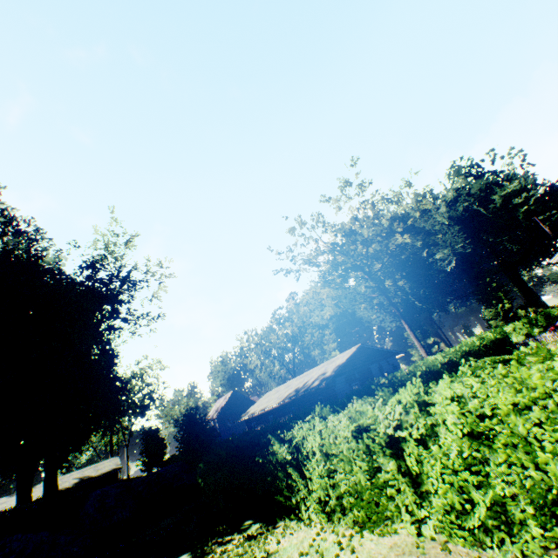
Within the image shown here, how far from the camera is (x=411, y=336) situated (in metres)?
34.3

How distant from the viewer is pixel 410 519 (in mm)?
5324

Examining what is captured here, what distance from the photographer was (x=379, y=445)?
628 cm

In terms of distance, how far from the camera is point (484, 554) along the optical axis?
4203mm

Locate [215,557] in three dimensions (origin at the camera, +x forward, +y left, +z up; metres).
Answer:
(7.63, 1.73, -7.62)

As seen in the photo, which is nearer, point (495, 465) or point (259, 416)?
point (495, 465)

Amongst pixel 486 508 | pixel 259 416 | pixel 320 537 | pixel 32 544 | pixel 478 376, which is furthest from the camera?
pixel 259 416

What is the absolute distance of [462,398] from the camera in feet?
15.4

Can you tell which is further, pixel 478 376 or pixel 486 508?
pixel 478 376

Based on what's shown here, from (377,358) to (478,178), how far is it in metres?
50.2

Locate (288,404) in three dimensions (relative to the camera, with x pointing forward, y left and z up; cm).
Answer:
(3062, -100, -1373)

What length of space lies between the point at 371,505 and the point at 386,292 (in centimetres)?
3570

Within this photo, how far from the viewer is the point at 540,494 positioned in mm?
3812

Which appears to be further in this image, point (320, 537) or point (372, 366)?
point (372, 366)

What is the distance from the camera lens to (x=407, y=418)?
214 inches

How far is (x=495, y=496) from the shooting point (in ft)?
13.9

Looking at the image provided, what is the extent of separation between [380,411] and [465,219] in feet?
217

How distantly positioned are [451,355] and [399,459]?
2021 centimetres

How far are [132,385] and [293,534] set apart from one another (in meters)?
63.7

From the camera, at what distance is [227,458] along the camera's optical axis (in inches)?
420

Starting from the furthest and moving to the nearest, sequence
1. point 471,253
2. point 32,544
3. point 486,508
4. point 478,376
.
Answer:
point 471,253 → point 32,544 → point 478,376 → point 486,508

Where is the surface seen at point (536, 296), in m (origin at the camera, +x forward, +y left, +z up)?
(58.75, -54.25, -3.76)

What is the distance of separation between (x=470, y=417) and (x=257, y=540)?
6934mm
